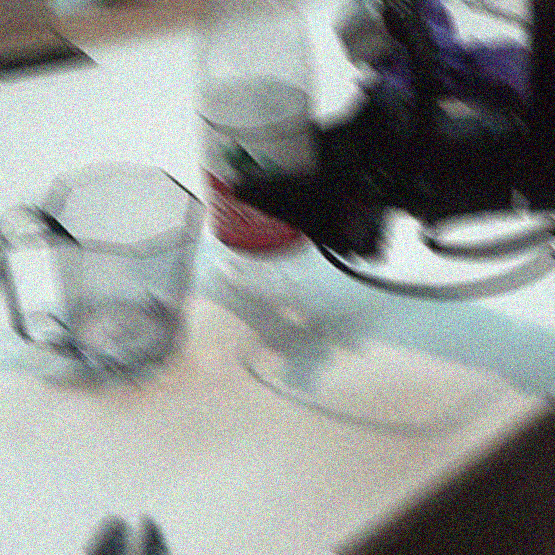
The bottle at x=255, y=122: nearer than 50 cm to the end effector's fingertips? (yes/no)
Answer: yes
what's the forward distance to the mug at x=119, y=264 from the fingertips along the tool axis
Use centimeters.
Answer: approximately 23.9 cm
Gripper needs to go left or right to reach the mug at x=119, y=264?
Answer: left
